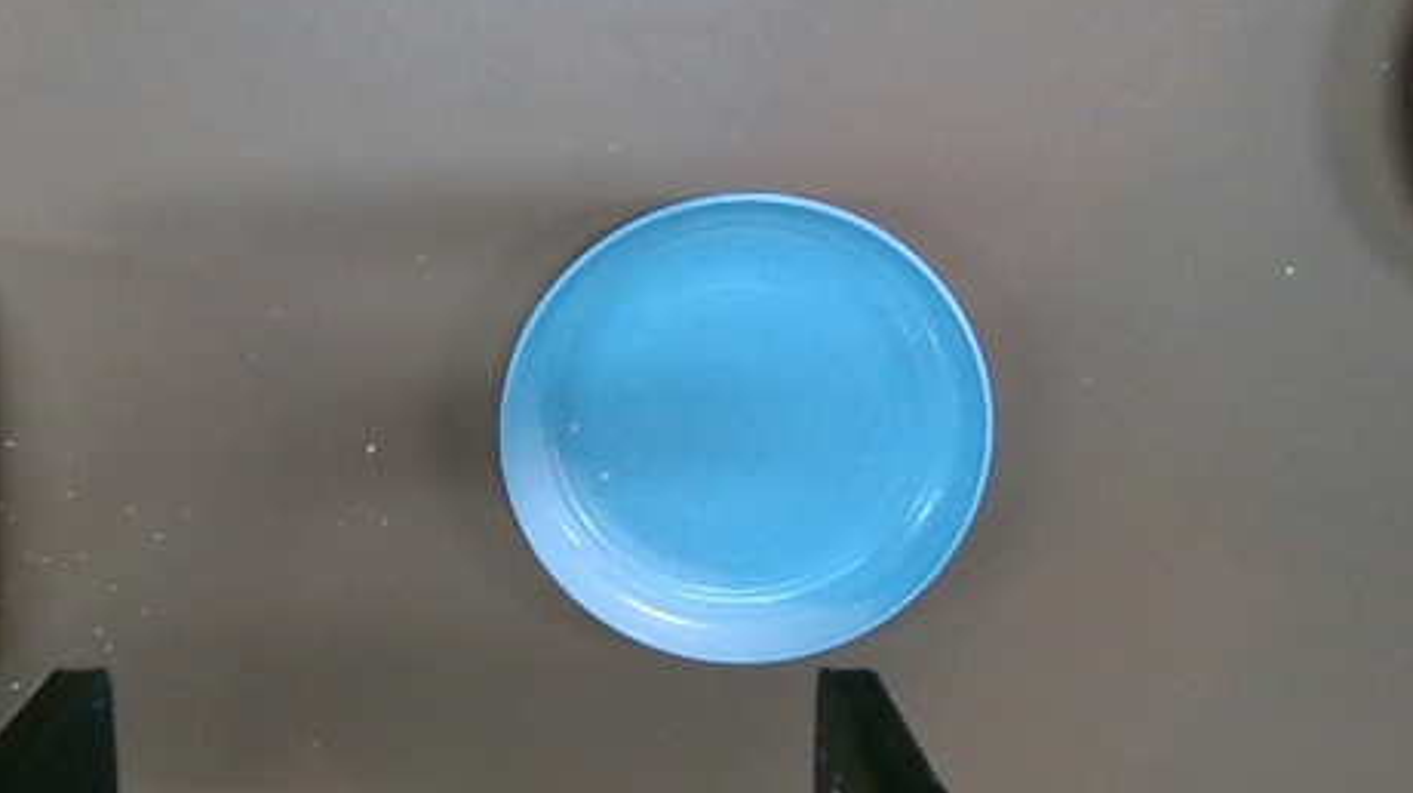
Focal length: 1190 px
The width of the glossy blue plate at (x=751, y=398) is 20 centimetres.
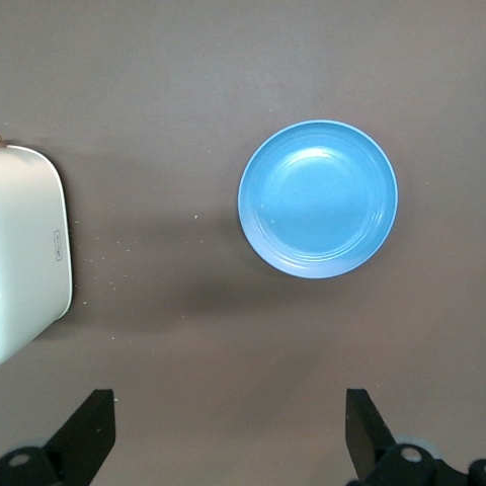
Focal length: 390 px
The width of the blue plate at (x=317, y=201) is 20 centimetres.
